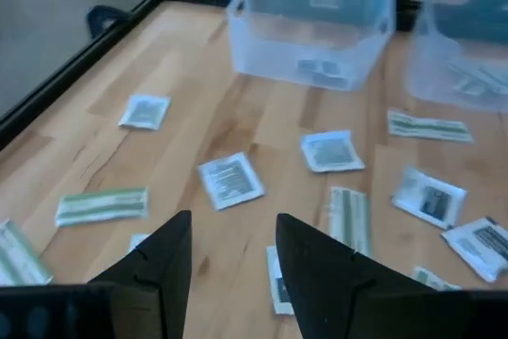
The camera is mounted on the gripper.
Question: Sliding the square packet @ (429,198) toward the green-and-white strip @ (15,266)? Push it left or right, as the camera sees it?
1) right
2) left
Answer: 2

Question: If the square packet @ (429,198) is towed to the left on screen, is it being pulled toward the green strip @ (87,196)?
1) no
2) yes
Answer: 2

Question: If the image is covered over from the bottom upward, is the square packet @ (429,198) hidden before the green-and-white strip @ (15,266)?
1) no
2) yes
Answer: 1

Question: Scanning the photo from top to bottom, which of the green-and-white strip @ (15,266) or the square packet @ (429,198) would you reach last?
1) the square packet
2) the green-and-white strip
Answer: 2

